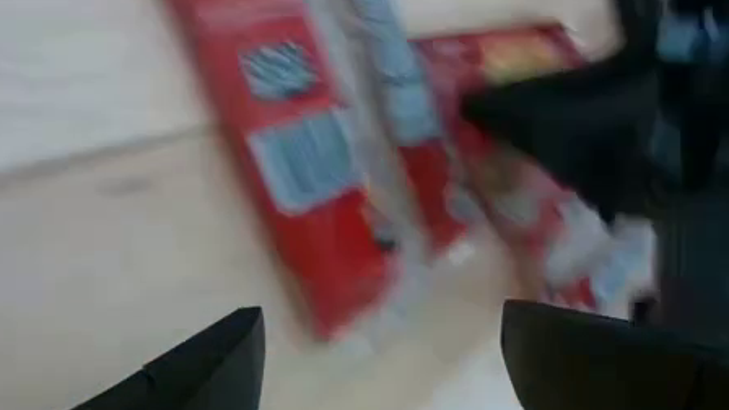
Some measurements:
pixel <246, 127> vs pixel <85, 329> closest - pixel <85, 329>
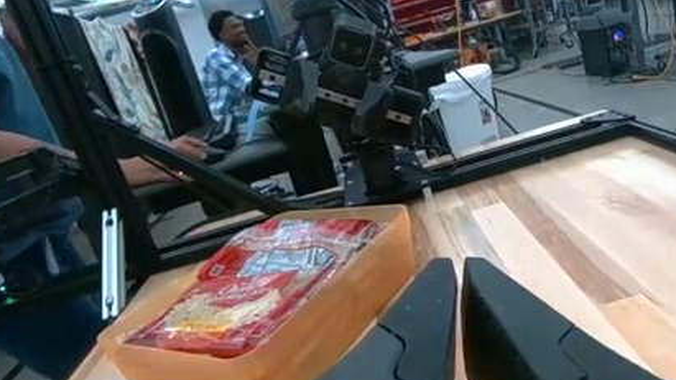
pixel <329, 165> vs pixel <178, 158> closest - pixel <178, 158>
